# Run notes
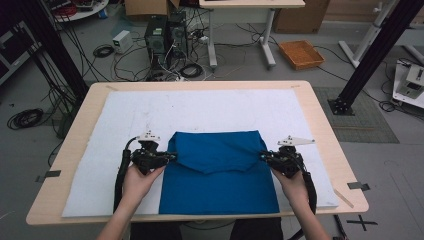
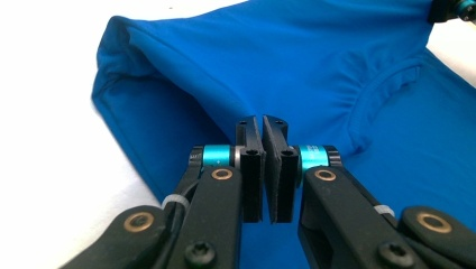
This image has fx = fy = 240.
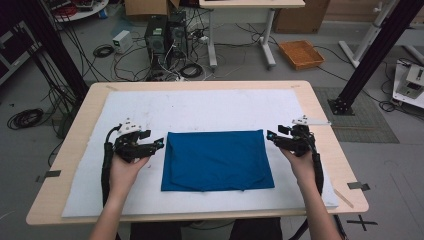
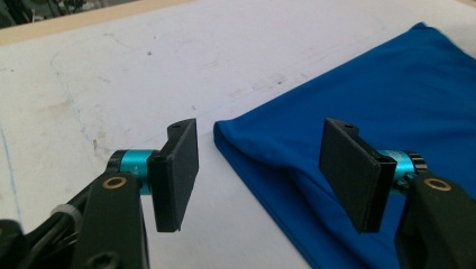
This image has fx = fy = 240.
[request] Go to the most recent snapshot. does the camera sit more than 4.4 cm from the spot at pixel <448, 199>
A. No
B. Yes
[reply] B. Yes
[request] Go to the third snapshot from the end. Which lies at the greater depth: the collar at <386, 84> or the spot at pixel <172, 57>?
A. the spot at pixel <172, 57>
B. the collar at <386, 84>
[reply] B. the collar at <386, 84>
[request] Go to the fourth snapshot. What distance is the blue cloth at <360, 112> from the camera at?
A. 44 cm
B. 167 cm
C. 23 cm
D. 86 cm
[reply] C. 23 cm
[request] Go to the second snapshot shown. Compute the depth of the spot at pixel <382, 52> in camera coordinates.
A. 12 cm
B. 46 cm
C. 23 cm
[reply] C. 23 cm
